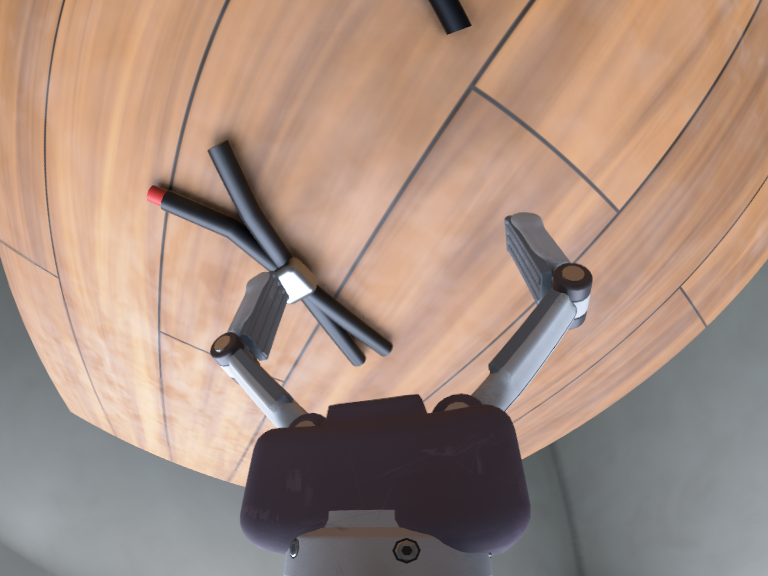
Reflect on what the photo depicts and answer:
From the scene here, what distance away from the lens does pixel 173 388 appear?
29.6cm

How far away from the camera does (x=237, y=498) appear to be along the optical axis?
0.800 m

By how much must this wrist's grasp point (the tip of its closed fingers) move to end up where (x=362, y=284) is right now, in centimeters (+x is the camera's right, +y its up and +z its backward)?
(-1.5, -1.0, -7.4)

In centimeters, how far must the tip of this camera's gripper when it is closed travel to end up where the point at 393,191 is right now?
5.1

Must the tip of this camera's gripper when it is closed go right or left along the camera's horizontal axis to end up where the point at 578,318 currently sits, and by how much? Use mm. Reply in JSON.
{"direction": "right", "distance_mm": 55}

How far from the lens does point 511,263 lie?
19.2 centimetres

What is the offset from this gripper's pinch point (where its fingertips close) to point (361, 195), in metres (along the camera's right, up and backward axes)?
(-0.013, 0.035, -0.037)

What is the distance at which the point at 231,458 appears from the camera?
1.373 ft

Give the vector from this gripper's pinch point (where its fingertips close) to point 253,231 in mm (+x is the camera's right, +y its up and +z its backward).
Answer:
(-71, 18, -37)

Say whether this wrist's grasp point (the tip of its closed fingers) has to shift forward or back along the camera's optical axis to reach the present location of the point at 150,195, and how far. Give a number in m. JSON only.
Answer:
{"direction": "forward", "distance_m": 0.021}

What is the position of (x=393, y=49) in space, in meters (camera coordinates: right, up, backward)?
(0.004, 0.104, -0.119)

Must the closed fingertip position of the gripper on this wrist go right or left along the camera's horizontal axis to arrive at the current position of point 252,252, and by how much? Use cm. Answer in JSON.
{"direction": "left", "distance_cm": 7.5}

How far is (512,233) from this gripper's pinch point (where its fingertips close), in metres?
0.048

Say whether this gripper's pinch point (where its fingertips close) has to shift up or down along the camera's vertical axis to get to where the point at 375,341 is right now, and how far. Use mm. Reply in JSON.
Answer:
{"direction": "down", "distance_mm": 48}

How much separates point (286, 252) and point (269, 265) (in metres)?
0.013

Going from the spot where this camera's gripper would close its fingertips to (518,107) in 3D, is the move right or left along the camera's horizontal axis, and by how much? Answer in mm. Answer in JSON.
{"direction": "right", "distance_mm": 62}

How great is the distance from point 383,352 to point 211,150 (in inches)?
6.52

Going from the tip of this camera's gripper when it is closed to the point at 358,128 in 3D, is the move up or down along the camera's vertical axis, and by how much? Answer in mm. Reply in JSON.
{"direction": "up", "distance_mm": 63}

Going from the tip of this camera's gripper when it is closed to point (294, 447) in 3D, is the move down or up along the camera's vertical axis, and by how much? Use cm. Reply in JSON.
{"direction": "down", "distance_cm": 4.3}
